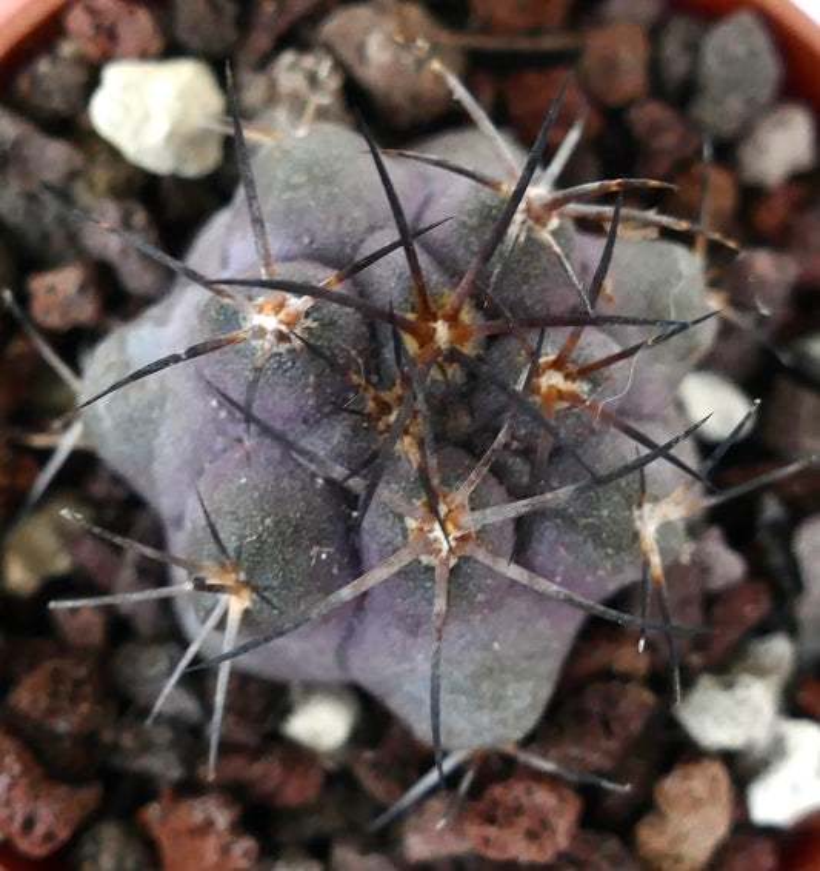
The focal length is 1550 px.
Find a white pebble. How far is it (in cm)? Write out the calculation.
Pixel: (160, 114)
Endpoints: (100, 83), (220, 146)
Size in the image = √((220 - 100)² + (146 - 83)²) = 136 px
Actual size ≈ 1.0 cm
Distance = focal length · actual size / size in the image = 1550 · 1.0 / 136 = 11.4 cm
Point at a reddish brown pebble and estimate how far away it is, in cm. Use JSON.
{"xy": [62, 711], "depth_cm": 11.2}
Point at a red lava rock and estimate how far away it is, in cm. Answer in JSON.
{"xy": [271, 774], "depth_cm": 11.5}
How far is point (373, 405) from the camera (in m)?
0.094
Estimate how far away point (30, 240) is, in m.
0.122
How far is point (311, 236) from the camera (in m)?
0.099
